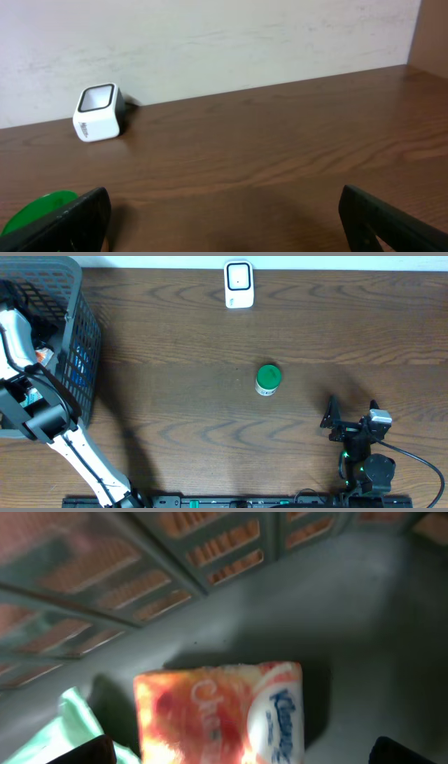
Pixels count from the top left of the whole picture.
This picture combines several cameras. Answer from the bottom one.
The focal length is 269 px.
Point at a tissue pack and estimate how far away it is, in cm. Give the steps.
Position in the image: (221, 723)
Endpoints: (138, 731), (302, 725)
Span in the image = √((302 − 138)² + (731 − 725)²) = 164 px
Real span ≈ 7.0 cm
Distance = focal length × real span / span in the image = 269 × 7.0 / 164 = 11.5 cm
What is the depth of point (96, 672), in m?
0.145
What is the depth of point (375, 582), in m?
0.134
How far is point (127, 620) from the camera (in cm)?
13.0
